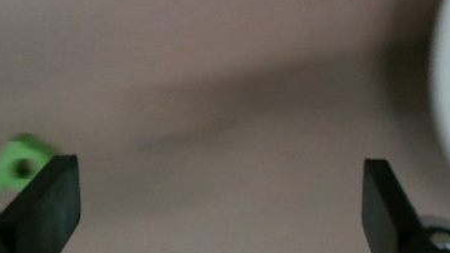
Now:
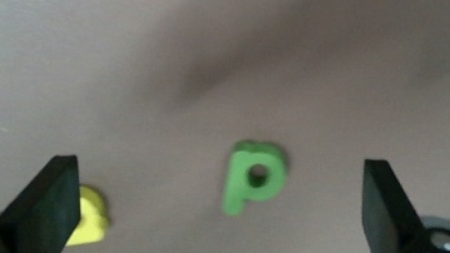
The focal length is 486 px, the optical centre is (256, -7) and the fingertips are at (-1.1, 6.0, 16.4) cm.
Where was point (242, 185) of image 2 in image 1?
[3, 171]
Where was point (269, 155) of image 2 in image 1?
[38, 156]
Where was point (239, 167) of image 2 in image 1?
[9, 155]
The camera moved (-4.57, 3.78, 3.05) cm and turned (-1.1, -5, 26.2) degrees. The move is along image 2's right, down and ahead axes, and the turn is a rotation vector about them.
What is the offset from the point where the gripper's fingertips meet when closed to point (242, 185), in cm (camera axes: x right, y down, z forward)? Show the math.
In image 1: (3, 171)
Lens distortion: small
With the camera's turn undone = (3, 171) rotated by (1.1, 5, -26.2) degrees = (152, 235)
Parallax in x = 152 - 242 = -90 px
Pixels from centre = 152 - 256 = -104 px
Depth = (focal length * move right - pixels from centre * move ahead) / parallax = (486 * (-4.57) - (-104) * 3.05) / (-90) = (-2221.02 - (-317.2)) / (-90) = -1903.82 / (-90) = 21.2 cm
Right of the camera = (x - centre x) * depth / focal length = (242 - 256) * 21.2 / 486 = -0.6 cm
Down from the camera = (y - centre y) * depth / focal length = (185 - (-7)) * 21.2 / 486 = 8.4 cm
Offset = (right, down, depth) - fingertips = (-0.6, 8.4, 21.2) - (-1.1, 6.0, 16.4) = (0.5, 2.4, 4.8) cm
Is that point where the fingertips would close? no
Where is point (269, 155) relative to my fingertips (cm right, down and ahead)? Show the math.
In image 1: (38, 156)
Lens distortion: small
With the camera's turn undone = (38, 156) rotated by (1.1, 5, -26.2) degrees = (175, 209)
Parallax in x = 175 - 269 = -94 px
Pixels from centre = 175 - 256 = -81 px
Depth = (focal length * move right - pixels from centre * move ahead) / parallax = (486 * (-4.57) - (-81) * 3.05) / (-94) = (-2221.02 - (-247.05)) / (-94) = -1973.97 / (-94) = 21.0 cm
Right of the camera = (x - centre x) * depth / focal length = (269 - 256) * 21.0 / 486 = 0.6 cm
Down from the camera = (y - centre y) * depth / focal length = (155 - (-7)) * 21.0 / 486 = 7.0 cm
Offset = (right, down, depth) - fingertips = (0.6, 7.0, 21.0) - (-1.1, 6.0, 16.4) = (1.7, 1.0, 4.6) cm
Is that point where the fingertips would close? no
